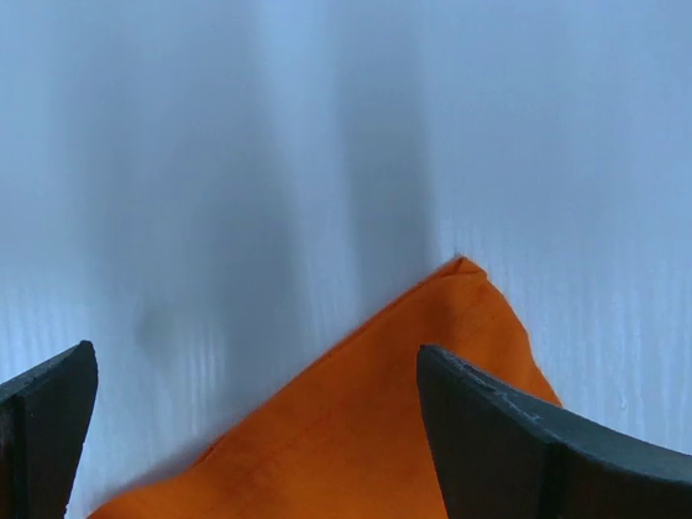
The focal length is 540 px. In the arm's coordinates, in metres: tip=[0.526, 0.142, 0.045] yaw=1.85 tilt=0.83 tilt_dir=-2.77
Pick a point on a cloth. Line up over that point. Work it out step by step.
Cloth: at (307, 496)
Where the gripper would land: (261, 348)
Offset right in the image ≈ 0.015 m
Offset up in the image ≈ -0.047 m
Image right, in the arm's axes = (cos(yaw), sin(yaw)) = (cos(1.85), sin(1.85)) = (-0.276, 0.961)
Image up, in the arm's axes = (-sin(yaw), cos(yaw)) = (-0.961, -0.276)
Move = offset right × image right + offset up × image up = 0.015 × (-0.276, 0.961) + (-0.047) × (-0.961, -0.276) = (0.041, 0.027) m
New position = tip + move = (0.526, 0.142) + (0.041, 0.027) = (0.567, 0.169) m
Length of the move = √(0.041² + 0.027²) = 0.049 m
Lined up before the move (within 0.02 m)? 0.049 ≥ 0.02, so no
